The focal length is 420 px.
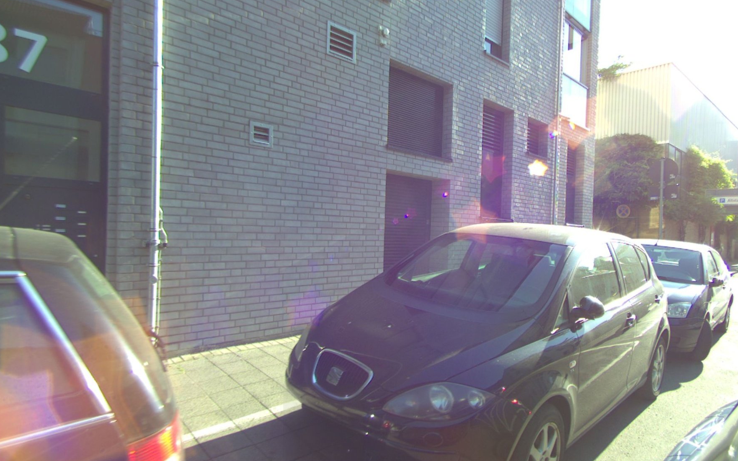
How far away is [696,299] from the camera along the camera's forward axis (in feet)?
17.3

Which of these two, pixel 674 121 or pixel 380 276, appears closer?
pixel 380 276

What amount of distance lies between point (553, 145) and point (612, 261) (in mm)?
7180

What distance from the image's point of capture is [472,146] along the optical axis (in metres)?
7.78

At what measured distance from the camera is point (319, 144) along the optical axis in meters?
5.45

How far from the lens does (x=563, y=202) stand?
1112 centimetres

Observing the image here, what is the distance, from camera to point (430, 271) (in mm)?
3250

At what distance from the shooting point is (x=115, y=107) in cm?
400

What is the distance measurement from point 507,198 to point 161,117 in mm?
6928

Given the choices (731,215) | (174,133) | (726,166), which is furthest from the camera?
(726,166)

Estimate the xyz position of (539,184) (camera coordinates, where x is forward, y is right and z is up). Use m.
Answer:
(9.57, 3.89, 1.01)

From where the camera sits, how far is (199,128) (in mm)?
4434

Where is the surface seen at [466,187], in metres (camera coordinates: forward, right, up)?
(7.70, 1.80, 0.76)

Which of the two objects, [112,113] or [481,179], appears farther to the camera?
[481,179]

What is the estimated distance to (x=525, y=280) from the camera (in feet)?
12.9

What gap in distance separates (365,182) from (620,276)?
352 cm

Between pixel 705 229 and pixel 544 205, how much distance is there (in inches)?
763

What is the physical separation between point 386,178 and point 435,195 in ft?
5.33

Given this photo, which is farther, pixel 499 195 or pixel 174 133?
pixel 499 195

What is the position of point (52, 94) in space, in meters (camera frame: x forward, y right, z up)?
(3.76, -2.90, 1.20)

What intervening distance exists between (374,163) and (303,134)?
1247 mm

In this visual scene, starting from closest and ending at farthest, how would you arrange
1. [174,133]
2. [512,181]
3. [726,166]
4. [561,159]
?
[174,133]
[512,181]
[561,159]
[726,166]

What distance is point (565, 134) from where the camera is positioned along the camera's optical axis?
36.2 ft
